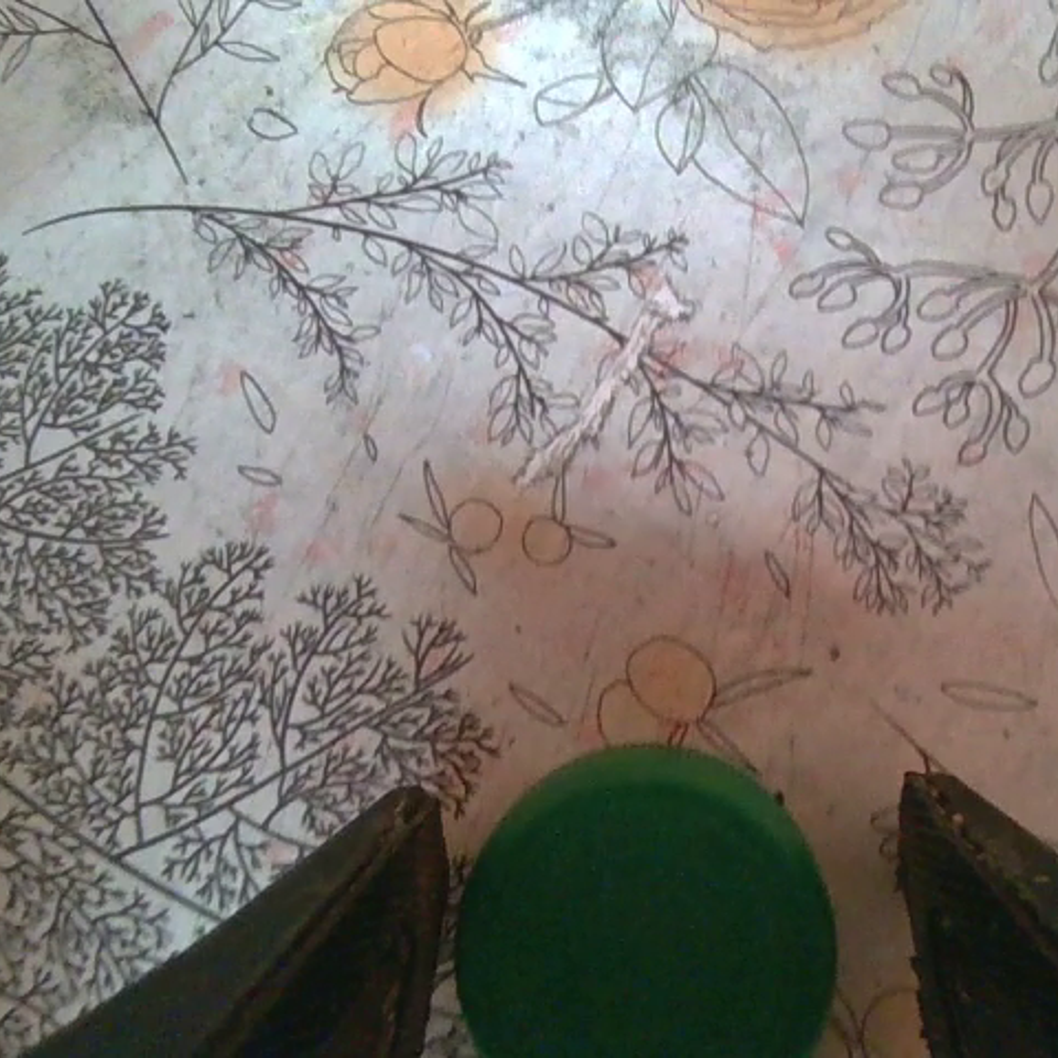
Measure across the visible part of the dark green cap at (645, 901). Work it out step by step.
Real span ≈ 3.8 cm
Endpoints: (463, 901), (829, 901)
Span in pixels = 829 - 463 = 366 px
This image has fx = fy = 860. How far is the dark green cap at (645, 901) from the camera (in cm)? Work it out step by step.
Distance from the camera = focal length · real span / span in pixels = 860 · 3.8 / 366 = 8.9 cm
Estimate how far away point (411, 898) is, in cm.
8.5
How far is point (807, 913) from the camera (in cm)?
8.7
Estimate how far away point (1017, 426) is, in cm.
10.5
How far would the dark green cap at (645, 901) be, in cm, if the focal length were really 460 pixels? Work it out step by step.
Distance from the camera = focal length · real span / span in pixels = 460 · 3.8 / 366 = 4.8 cm
